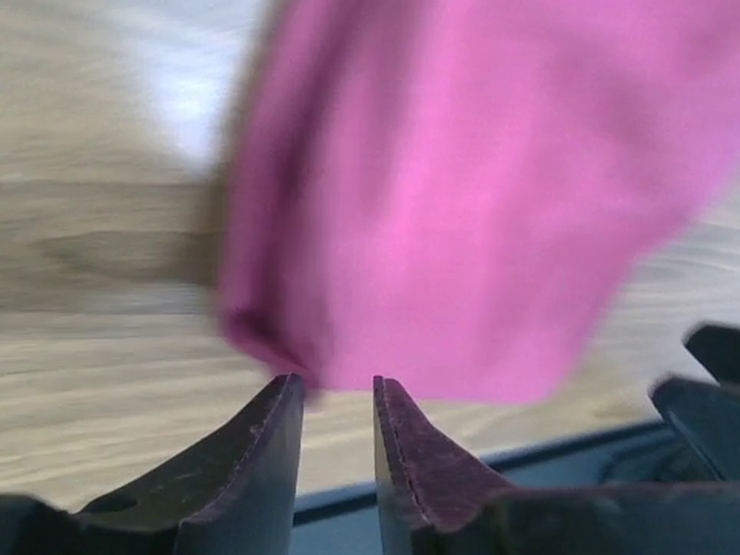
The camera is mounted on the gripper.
the spot at (x=250, y=324) depth from viewpoint - 18.8 cm
the spot at (x=335, y=238) depth value - 18.6 cm
the spot at (x=417, y=48) to the spot at (x=91, y=26) dist - 8.5 cm
